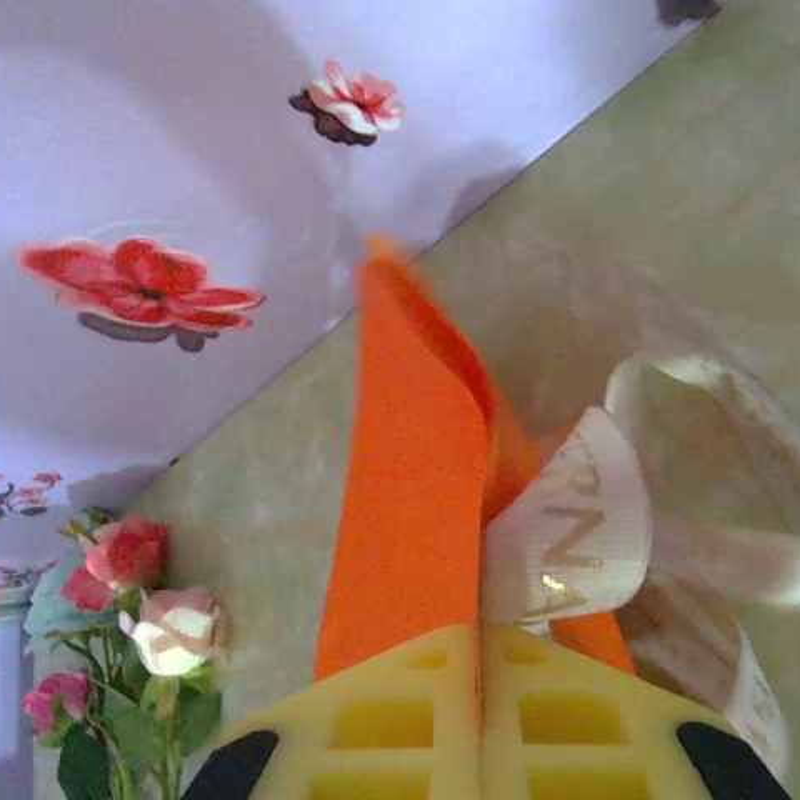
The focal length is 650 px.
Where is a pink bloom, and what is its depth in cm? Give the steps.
Position in the image: (365, 104)
Edges: (312, 83), (400, 118)
Apparent size = √((400 - 312)² + (118 - 83)²) = 95 px
Real size ≈ 4.0 cm
Distance = focal length × real size / apparent size = 650 × 4.0 / 95 = 27.4 cm
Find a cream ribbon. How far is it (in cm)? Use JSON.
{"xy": [662, 575], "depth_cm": 24.3}
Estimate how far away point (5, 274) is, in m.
0.304
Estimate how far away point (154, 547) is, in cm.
50.7
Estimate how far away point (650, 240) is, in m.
0.273
